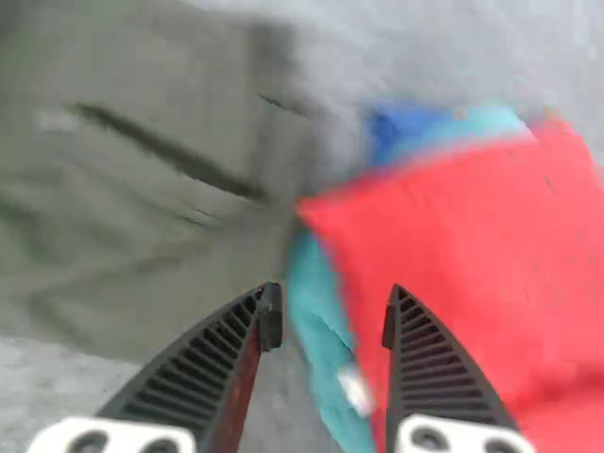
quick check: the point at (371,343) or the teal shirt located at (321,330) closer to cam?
the point at (371,343)
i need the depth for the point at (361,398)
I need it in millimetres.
about 189 millimetres
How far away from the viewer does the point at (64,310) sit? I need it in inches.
about 7.9 inches
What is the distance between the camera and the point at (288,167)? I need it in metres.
about 0.225 metres
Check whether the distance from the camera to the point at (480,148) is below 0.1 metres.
no
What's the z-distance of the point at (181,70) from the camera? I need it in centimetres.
about 21.3 centimetres
